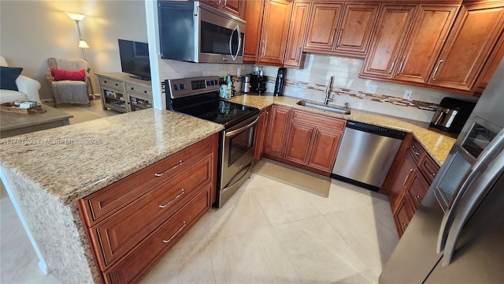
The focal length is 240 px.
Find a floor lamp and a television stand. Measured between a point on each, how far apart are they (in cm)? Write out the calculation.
Floor lamp: pixel (82, 42), depth ≈ 464.4 cm
Television stand: pixel (124, 92), depth ≈ 378.9 cm
Offset in the image plane ≈ 172.3 cm
Depth offset = 464.4 − 378.9 = 85.5 cm
Total distance = √(offset in the image plane² + depth offset²) = √(172.3² + 85.5²) = 192.3 cm
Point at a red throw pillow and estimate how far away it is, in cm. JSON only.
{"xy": [68, 74], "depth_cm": 422.3}
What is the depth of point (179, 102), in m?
2.067
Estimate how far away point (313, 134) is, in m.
2.598
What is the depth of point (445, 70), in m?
2.148
